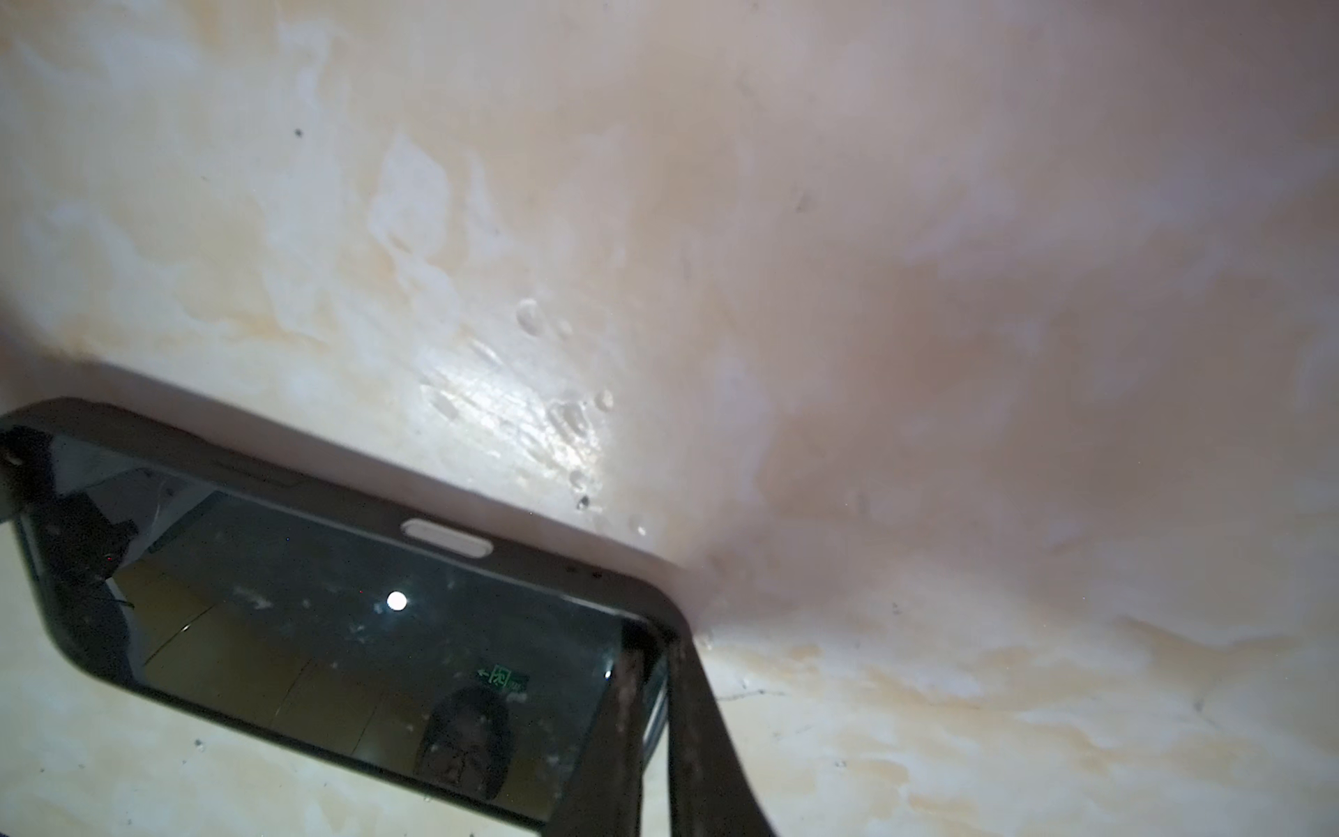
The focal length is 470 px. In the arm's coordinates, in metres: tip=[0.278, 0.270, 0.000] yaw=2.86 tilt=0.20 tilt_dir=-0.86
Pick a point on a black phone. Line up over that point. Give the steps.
Black phone: at (453, 660)
Spot straight below the gripper: (645, 658)
Gap right in the image ≈ -0.040 m
Gap up in the image ≈ -0.002 m
Image right, in the arm's axes = (cos(yaw), sin(yaw)) = (cos(2.86), sin(2.86)) = (-0.961, 0.278)
Image up, in the arm's axes = (-sin(yaw), cos(yaw)) = (-0.278, -0.961)
Move = gap right * image right + gap up * image up = -0.040 * (-0.961, 0.278) + (-0.002) * (-0.278, -0.961) = (0.039, -0.009) m
Target = tip + move = (0.278, 0.270) + (0.039, -0.009) = (0.317, 0.261) m
Length of the move = sqrt(0.039^2 + (-0.009)^2) = 0.040 m
Lined up before moving (within 0.02 m)? 0.040 >= 0.02, so no
